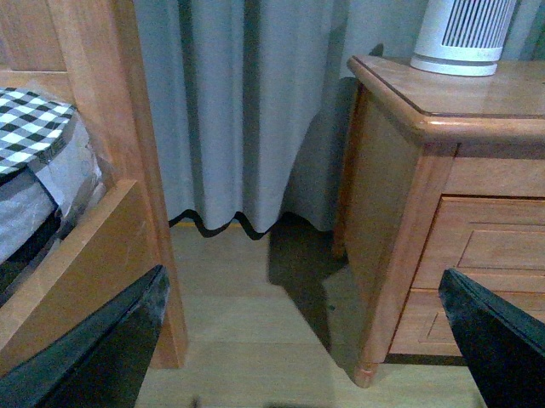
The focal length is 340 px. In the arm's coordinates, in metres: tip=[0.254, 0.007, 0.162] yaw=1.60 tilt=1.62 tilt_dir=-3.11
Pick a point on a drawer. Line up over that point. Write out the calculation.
Drawer: at (490, 238)
Going straight down, the gripper lands: below the image
Error right in the image ≈ 0.267 m
Error up in the image ≈ 0.272 m
Image right, in the arm's axes = (cos(yaw), sin(yaw)) = (cos(1.60), sin(1.60)) = (-0.029, 1.000)
Image up, in the arm's axes = (-sin(yaw), cos(yaw)) = (-1.000, -0.029)
Move = error right × image right + error up × image up = 0.267 × (-0.029, 1.000) + 0.272 × (-1.000, -0.029) = (-0.280, 0.259) m
Target = tip + move = (0.254, 0.007) + (-0.280, 0.259) = (-0.026, 0.266) m
Distance to move = √((-0.280)² + 0.259²) = 0.381 m
Already lined up (within 0.02 m)? 0.381 ≥ 0.02, so no
